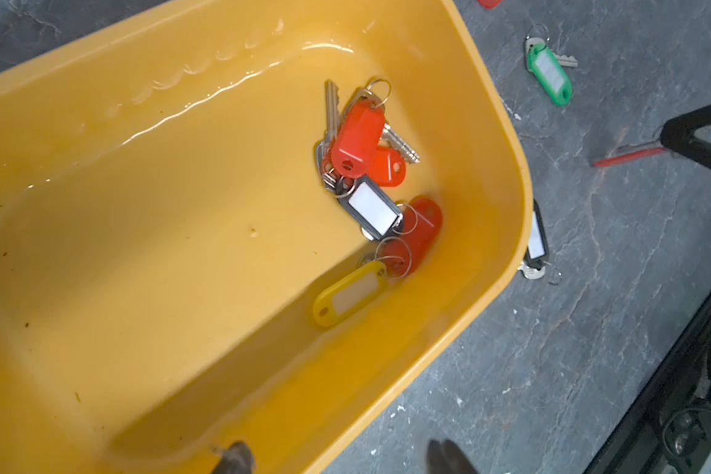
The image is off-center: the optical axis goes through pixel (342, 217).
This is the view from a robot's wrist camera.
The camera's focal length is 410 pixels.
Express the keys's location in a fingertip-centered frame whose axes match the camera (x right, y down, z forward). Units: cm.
1.1, -9.5, 13.3
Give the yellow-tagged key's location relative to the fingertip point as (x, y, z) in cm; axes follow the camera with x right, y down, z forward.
0.5, -1.5, 13.2
